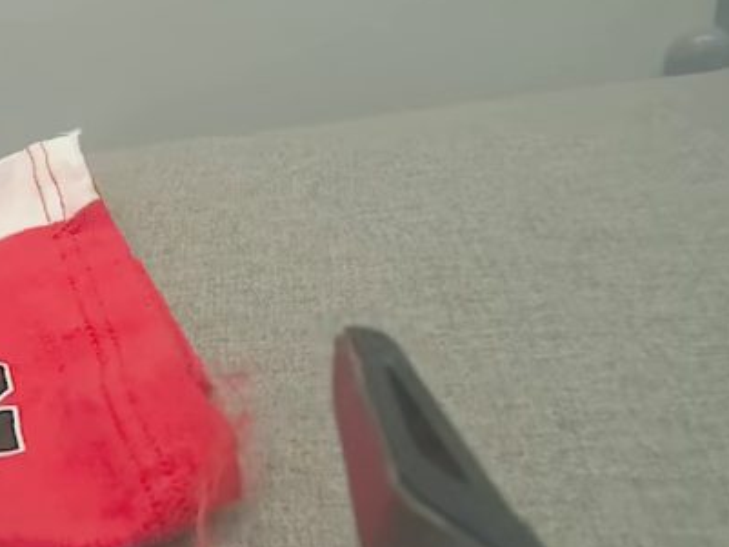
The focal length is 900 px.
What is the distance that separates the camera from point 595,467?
0.183m

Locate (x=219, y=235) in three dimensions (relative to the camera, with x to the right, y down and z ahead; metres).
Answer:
(-0.042, -0.011, 0.261)

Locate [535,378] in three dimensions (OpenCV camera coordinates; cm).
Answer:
(3.4, 2.2, 20.3)

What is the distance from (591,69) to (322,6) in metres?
0.176

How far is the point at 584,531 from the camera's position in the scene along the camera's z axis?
171mm

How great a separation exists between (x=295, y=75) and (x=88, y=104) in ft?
0.478

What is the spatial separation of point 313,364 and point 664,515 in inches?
2.94

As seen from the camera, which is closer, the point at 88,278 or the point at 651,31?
the point at 88,278

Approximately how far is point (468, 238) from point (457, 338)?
4.2 cm

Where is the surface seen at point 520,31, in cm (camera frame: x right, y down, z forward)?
(9.3, -15.1, 60.5)

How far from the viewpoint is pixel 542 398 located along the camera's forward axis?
19.8 cm

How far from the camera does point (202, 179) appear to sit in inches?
11.68

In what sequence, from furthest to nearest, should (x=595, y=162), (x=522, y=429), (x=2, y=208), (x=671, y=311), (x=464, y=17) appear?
(x=464, y=17) → (x=595, y=162) → (x=2, y=208) → (x=671, y=311) → (x=522, y=429)

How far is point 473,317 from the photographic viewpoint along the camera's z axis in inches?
8.70

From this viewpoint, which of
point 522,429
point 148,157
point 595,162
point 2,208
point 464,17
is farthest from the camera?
point 464,17

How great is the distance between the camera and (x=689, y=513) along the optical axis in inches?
6.86

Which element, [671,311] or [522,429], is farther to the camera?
[671,311]

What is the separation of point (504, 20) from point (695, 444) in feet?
1.490

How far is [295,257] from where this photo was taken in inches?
9.70

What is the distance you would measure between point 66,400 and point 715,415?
130 millimetres

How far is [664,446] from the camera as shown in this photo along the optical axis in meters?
0.187

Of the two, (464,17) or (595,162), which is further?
(464,17)

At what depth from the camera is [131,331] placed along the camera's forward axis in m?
0.209
